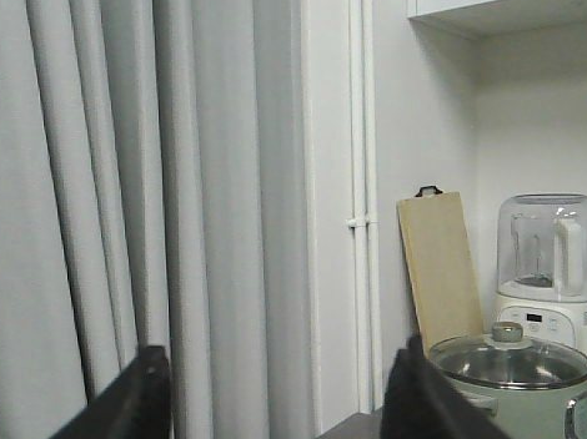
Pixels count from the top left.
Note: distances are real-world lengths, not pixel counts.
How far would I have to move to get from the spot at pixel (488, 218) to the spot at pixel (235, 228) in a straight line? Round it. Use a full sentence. From the spot at pixel (488, 218) to the spot at pixel (235, 228) it is 85 centimetres.
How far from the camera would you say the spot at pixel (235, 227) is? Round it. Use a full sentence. From the lens, the spot at pixel (235, 227) is about 89 centimetres away.
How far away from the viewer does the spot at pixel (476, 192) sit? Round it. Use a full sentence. The spot at pixel (476, 192) lies at roughly 152 centimetres from the camera.
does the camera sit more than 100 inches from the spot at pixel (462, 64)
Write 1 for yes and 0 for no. 0
